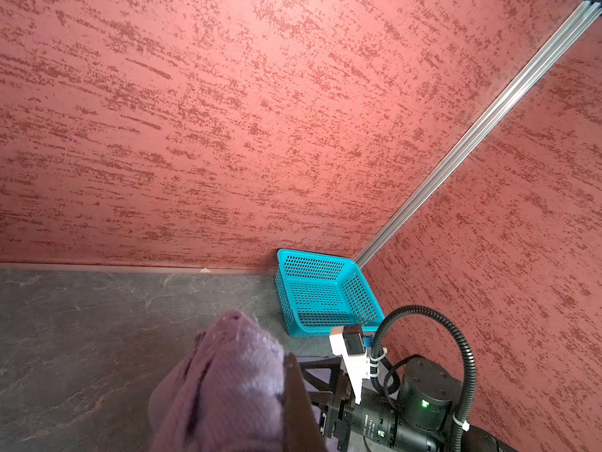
closest to lens, the surface at [204, 180] or the surface at [493, 289] - The surface at [204, 180]
depth of the surface at [367, 39] - 0.488 metres
depth to the surface at [347, 208] - 0.825 metres
farther item, the surface at [245, 26] vs the surface at [574, 14] - The surface at [574, 14]
the surface at [504, 370] camera distance - 0.703 metres
the surface at [245, 26] distance from the surface at [493, 289] - 0.834 metres
